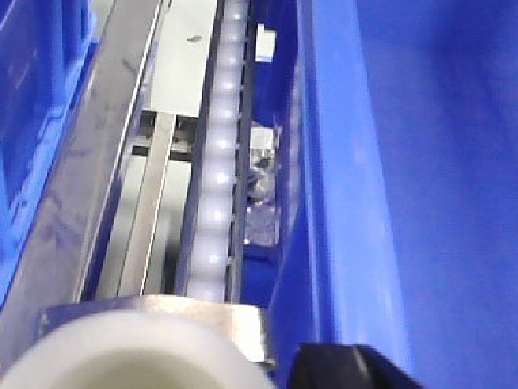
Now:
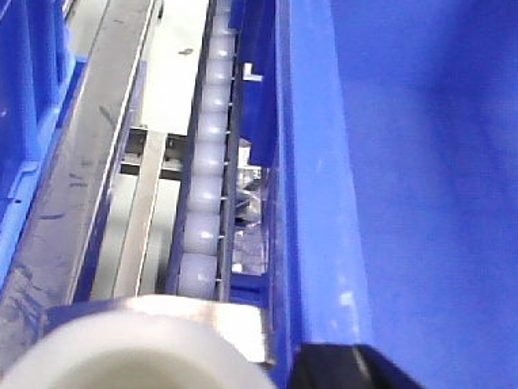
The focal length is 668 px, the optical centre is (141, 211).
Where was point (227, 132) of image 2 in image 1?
[240, 88]
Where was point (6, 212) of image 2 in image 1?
[35, 150]
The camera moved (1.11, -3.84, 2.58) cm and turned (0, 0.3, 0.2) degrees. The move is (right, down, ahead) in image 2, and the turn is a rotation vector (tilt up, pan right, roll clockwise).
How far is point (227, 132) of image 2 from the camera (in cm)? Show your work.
Match in image 1: (240, 88)
Lens distortion: small
Corrected for the turn = (240, 88) rotated by (0, -0.3, -0.2) degrees = (236, 88)
Shift in y = 88 − 132 = -44 px
Pixels from centre = 88 − 211 = -123 px
Depth = (focal length × move down − pixels from centre × move ahead) / shift = (668 × (-3.84) − (-123) × 2.58) / (-44) = (-2565.12 − (-317.34)) / (-44) = -2247.78 / (-44) = 51.1 cm
